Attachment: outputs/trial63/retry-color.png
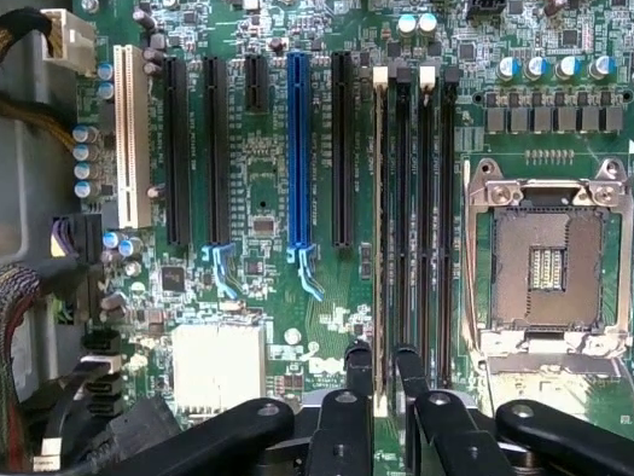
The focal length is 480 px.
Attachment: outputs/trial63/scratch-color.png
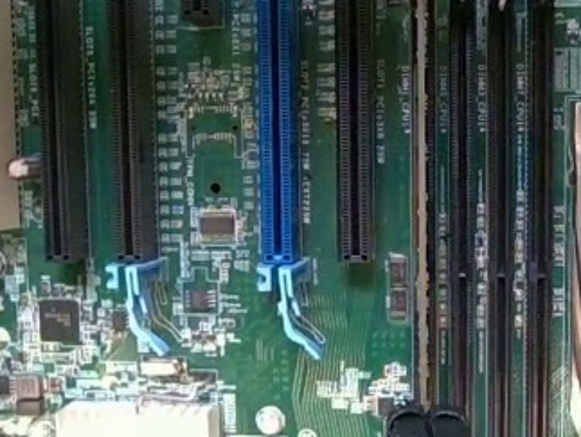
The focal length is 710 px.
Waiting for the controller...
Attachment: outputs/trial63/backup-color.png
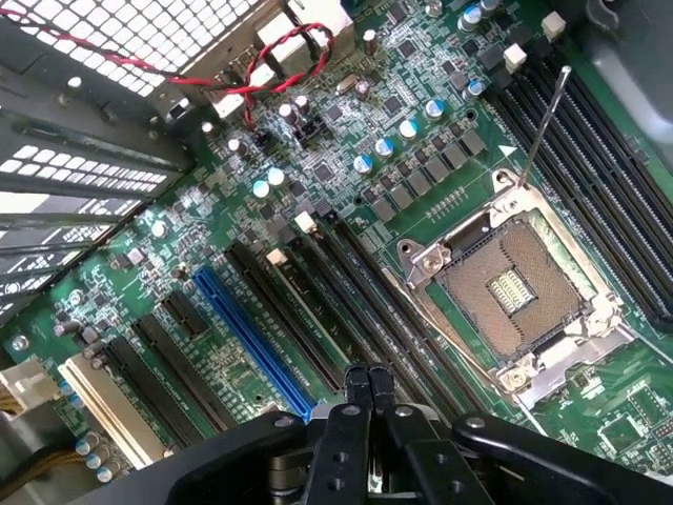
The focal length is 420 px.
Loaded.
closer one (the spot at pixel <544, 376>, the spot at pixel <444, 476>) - the spot at pixel <444, 476>
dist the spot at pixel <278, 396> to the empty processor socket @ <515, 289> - 13 centimeters
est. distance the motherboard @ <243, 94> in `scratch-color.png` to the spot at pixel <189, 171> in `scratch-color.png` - 3 centimeters
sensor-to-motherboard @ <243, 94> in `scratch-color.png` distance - 20 centimeters
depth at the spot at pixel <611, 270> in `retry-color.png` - 21 centimeters
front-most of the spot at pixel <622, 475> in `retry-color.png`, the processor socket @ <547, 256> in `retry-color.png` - the spot at pixel <622, 475> in `retry-color.png`
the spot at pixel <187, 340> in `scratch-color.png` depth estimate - 21 centimeters
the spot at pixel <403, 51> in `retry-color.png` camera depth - 22 centimeters
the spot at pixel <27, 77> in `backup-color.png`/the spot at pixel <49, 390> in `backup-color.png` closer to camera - the spot at pixel <27, 77> in `backup-color.png`
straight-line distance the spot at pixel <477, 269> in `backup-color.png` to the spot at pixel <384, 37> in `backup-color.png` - 12 centimeters
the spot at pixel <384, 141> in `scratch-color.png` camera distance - 19 centimeters
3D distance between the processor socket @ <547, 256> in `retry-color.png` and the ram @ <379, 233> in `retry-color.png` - 8 centimeters
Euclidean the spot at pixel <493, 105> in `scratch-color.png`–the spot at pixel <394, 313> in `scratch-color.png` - 6 centimeters
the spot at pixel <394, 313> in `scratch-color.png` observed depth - 19 centimeters
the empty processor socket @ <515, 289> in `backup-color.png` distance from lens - 20 centimeters
